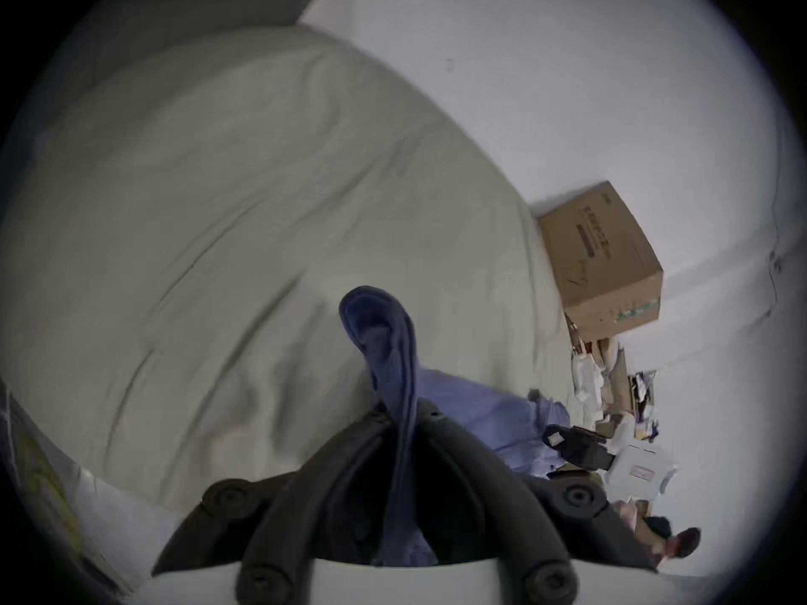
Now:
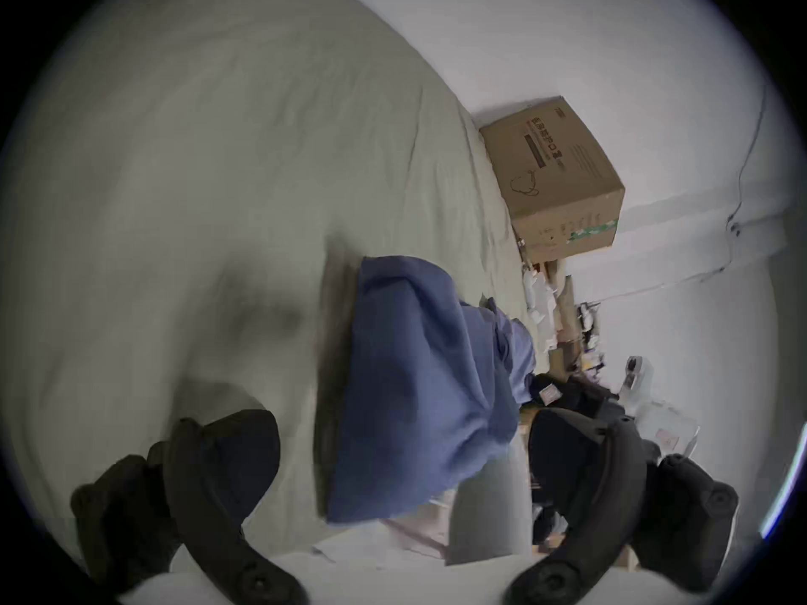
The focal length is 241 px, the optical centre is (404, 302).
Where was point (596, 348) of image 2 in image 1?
[651, 417]
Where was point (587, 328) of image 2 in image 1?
[641, 399]
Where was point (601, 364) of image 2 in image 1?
[655, 433]
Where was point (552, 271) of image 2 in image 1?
[604, 348]
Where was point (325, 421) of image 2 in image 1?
hidden
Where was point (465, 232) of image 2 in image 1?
[522, 344]
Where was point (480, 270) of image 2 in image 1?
[530, 370]
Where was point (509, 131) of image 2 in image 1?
[564, 221]
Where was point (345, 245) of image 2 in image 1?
[457, 375]
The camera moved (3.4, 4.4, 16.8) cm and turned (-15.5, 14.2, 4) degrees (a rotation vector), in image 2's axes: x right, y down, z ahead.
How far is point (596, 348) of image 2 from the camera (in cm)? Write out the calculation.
Same point in image 1: (651, 417)
Lens distortion: too large to triangulate
Estimated depth ≈ 229.4 cm
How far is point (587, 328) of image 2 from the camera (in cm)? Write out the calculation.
Same point in image 1: (641, 399)
Lens distortion: too large to triangulate
Estimated depth ≈ 208.7 cm
